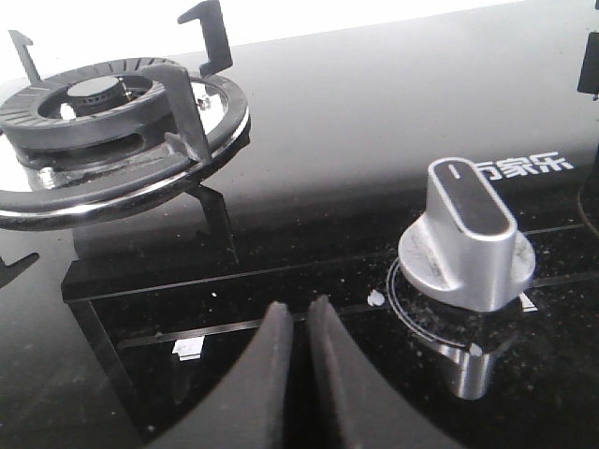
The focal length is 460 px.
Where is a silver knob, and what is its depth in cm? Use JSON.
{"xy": [464, 253], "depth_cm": 13.1}
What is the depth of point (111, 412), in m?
0.144
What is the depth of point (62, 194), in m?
0.252
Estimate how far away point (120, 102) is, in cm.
31.6
